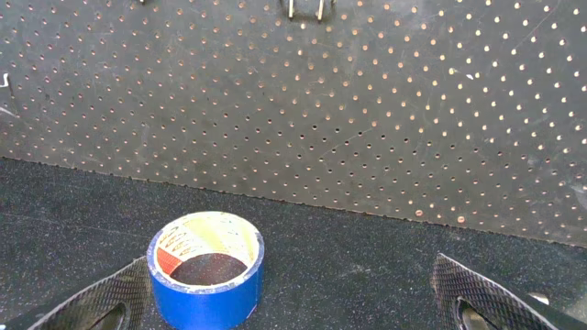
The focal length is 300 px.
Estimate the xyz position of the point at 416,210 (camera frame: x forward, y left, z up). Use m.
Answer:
(0.368, -0.154, -0.052)

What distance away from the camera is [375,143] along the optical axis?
1.107 ft

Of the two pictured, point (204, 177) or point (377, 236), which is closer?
point (377, 236)

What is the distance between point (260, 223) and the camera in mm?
346

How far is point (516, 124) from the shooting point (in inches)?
12.19

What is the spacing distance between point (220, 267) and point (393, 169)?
21.7 centimetres

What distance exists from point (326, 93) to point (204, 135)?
0.15m

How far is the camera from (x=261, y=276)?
10.00 inches

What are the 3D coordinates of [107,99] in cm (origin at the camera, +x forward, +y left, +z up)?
(35.8, 22.0, 8.2)

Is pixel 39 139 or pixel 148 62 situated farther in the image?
pixel 39 139

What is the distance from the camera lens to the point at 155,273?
0.710ft

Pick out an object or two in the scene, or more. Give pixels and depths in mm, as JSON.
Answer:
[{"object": "tape roll", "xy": [206, 269], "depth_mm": 284}]

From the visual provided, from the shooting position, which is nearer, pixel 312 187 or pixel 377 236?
pixel 377 236

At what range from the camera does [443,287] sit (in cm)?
9.2

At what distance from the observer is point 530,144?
1.040 feet

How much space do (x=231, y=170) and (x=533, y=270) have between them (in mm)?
357

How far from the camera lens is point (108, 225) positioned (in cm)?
32.1

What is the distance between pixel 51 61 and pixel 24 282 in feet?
0.80
